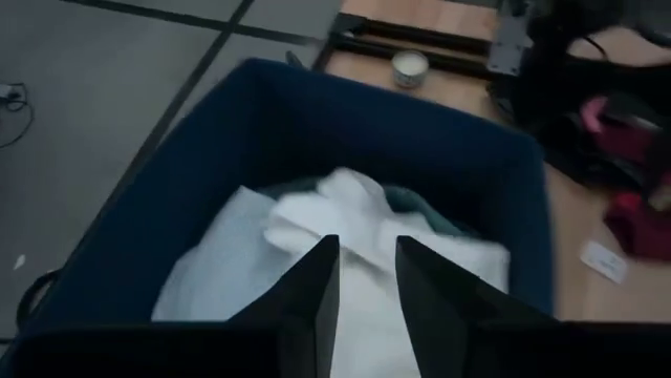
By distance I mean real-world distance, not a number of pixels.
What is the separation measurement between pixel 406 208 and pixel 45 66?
250.7 cm

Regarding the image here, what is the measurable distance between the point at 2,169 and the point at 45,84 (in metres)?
0.554

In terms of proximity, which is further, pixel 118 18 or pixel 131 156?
pixel 118 18

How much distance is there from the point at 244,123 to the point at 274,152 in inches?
2.21

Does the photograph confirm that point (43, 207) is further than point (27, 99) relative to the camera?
No

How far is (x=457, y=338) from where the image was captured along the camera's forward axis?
0.064 m

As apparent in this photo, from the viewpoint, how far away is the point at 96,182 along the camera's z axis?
1578 millimetres

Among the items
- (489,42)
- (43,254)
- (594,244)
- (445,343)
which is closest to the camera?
(445,343)

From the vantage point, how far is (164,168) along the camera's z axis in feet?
0.913

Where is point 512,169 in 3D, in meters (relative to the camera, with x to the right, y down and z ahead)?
(0.148, -0.019, 0.288)

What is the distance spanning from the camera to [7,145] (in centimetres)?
171.4

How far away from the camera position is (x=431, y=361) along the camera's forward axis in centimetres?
7.7

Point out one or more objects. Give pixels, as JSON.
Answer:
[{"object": "white garment", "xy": [346, 214]}]

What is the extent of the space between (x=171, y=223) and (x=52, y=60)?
7.917 feet

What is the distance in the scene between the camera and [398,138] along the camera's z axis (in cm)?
32.6

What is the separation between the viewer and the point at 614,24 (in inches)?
18.02

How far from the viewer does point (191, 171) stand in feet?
0.998

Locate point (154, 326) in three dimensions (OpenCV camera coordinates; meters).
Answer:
(-0.019, 0.014, 0.035)
